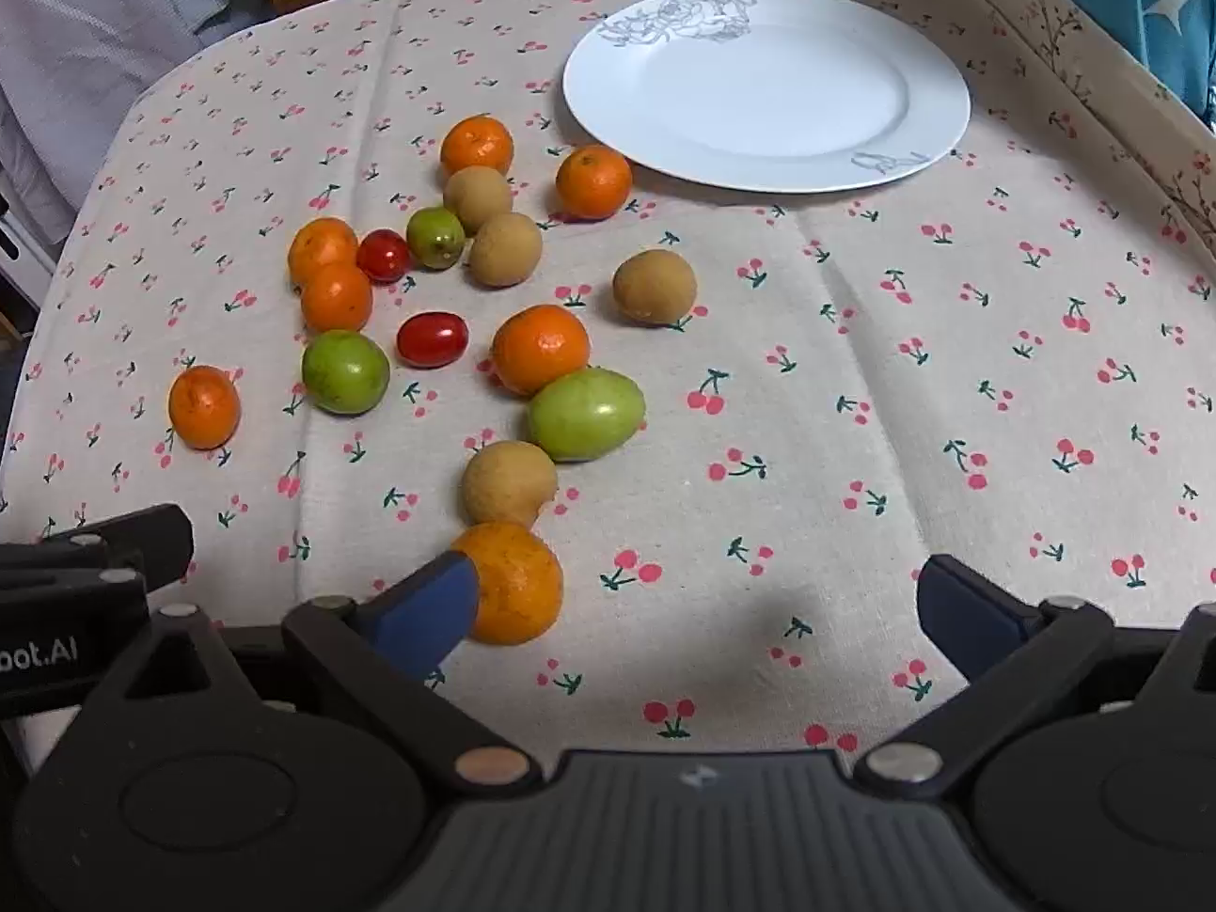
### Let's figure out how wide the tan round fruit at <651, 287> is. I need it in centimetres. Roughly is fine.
Around 3 cm across.

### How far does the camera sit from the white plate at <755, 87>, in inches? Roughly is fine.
Approximately 13 in.

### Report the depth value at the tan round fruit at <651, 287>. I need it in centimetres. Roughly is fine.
Its depth is about 24 cm.

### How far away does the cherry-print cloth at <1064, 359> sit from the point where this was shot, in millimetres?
237 mm from the camera.

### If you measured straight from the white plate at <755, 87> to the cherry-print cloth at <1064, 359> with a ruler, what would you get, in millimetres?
I'd say 200 mm.

